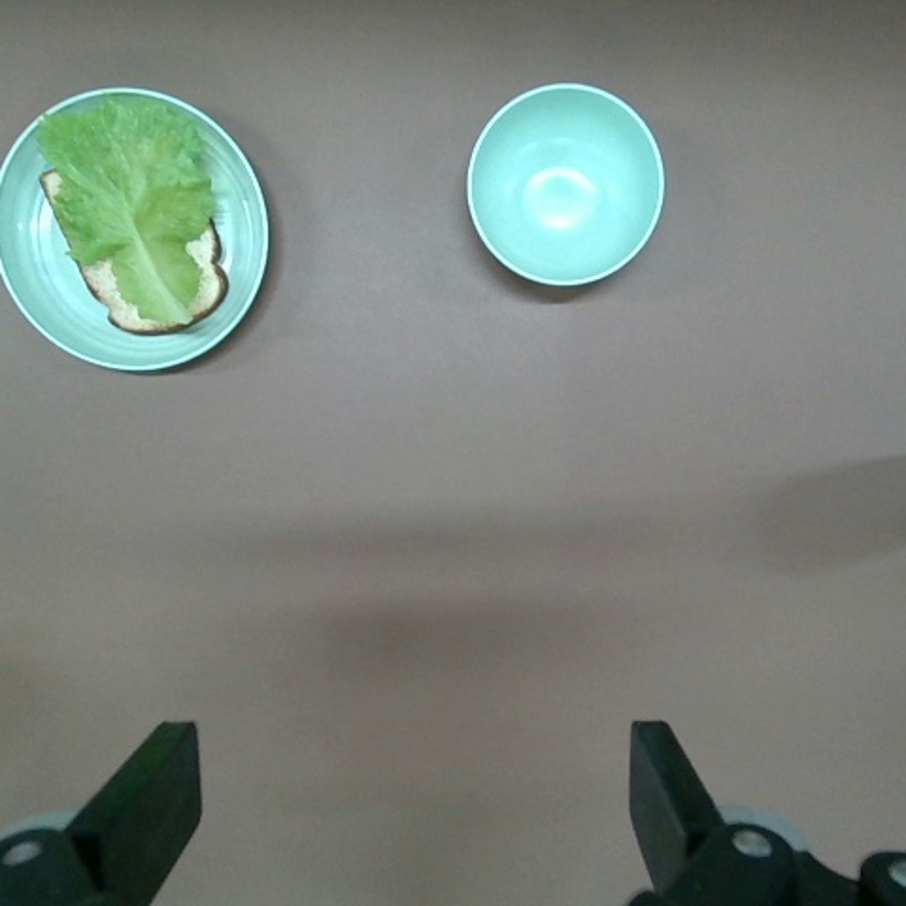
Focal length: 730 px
In relation to the green bowl @ (567, 184), is the plate @ (48, 287) right or left in the image?
Left.

Does the width of the green bowl @ (567, 184) exceed 100 millimetres? Yes or no?
Yes.

